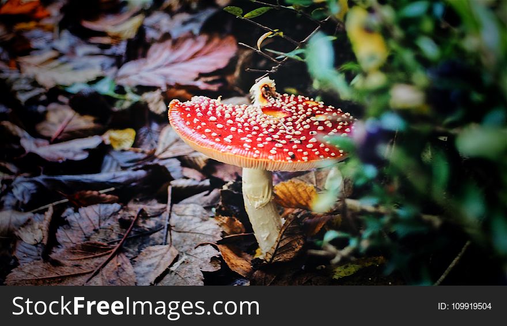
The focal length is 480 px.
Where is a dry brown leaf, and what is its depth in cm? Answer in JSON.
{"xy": [75, 268], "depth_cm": 36.3}
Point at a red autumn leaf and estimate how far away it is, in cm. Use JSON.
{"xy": [178, 63], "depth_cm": 37.4}
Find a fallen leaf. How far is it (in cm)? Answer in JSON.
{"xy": [86, 182], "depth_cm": 37.5}
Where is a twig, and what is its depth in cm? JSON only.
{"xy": [382, 210], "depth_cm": 32.3}
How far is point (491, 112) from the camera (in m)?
0.269
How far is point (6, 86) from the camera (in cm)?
38.1
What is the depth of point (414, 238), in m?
0.329
